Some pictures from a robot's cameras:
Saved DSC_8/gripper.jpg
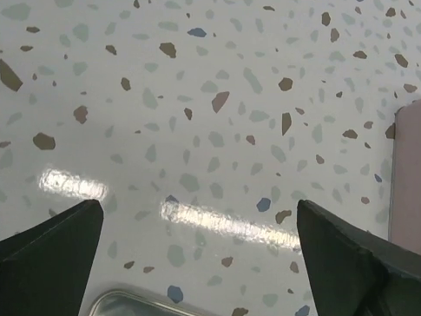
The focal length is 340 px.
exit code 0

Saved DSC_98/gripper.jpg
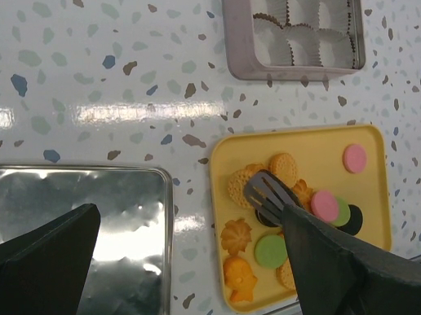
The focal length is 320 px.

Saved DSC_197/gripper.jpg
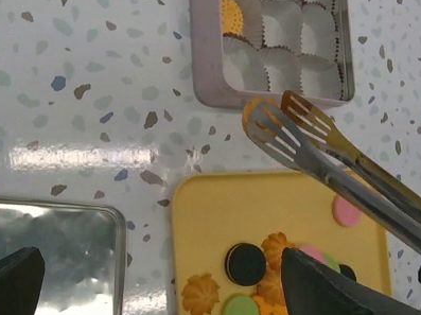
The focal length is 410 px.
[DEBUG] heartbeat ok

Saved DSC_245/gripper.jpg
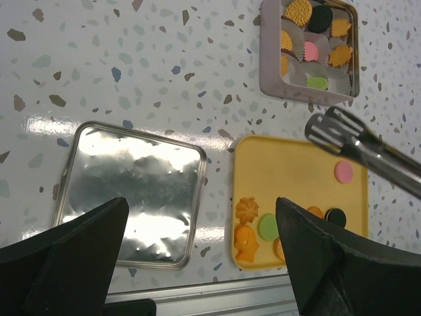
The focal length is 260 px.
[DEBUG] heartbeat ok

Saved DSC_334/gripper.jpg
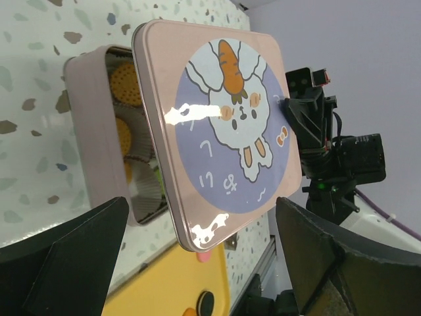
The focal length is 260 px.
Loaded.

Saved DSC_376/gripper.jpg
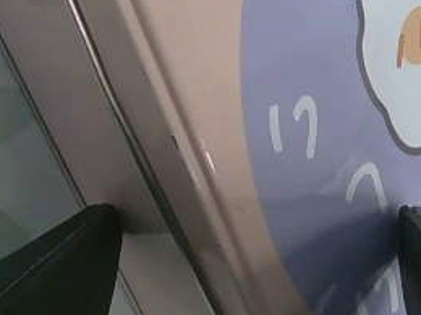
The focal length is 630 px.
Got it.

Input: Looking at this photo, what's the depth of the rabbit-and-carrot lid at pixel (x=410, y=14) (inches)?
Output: About 5.5 inches.
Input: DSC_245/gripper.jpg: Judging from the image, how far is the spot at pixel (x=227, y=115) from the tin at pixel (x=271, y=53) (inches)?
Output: About 4.9 inches.
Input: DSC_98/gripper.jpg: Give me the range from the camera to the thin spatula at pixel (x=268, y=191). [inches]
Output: About 15.0 inches.
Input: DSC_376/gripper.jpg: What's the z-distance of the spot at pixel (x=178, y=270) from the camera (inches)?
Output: About 5.2 inches.
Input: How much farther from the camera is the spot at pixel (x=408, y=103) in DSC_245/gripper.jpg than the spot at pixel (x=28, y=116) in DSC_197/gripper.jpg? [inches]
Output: 9.9 inches.
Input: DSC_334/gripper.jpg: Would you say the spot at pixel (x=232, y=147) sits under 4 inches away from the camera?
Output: No.
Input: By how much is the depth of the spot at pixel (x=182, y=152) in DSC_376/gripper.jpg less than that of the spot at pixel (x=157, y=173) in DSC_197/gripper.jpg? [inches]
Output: 12.1 inches.
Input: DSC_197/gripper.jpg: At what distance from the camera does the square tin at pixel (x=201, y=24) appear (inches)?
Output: About 17.3 inches.
